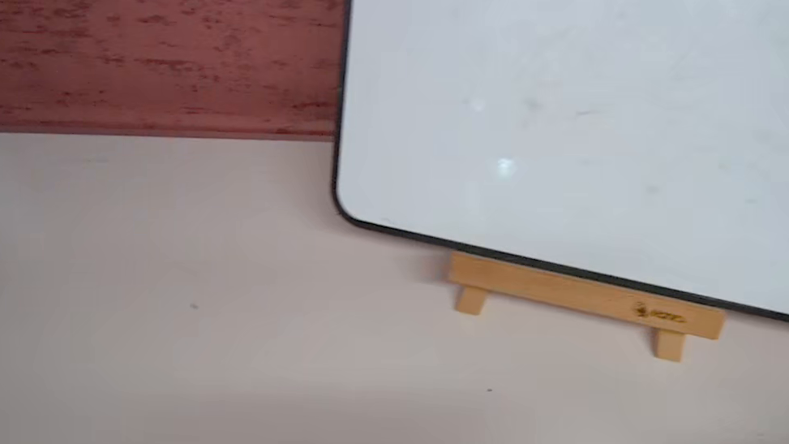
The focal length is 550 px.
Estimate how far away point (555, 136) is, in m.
0.36
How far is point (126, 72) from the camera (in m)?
0.52
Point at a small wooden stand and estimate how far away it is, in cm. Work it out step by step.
Pixel: (678, 320)
Opposite edges: (449, 278), (713, 339)
Size in the image = sqrt((713 - 449)^2 + (339 - 278)^2) = 271 px
Real size: about 18.6 cm
Depth = focal length * real size / size in the image = 550 * 18.6 / 271 = 37.7 cm
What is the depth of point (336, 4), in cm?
48.8
